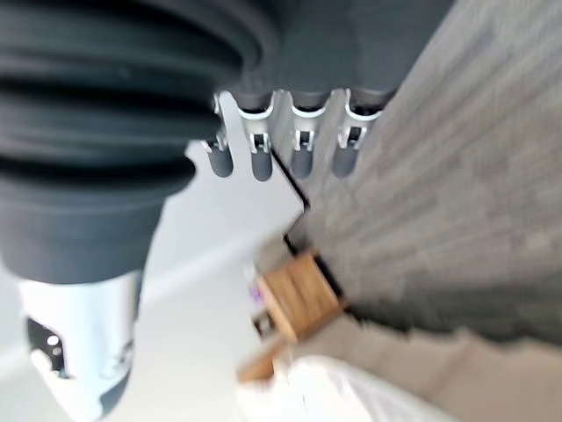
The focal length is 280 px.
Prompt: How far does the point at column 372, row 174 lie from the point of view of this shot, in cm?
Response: Roughly 94.8 cm.

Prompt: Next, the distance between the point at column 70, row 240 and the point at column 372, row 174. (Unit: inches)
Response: Roughly 38.7 in.

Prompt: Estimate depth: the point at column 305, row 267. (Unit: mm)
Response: Roughly 1480 mm.

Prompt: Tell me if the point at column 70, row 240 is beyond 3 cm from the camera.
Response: Yes.

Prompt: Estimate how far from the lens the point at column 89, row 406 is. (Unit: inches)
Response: Roughly 5.8 in.

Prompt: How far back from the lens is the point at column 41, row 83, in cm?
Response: Roughly 5.2 cm.

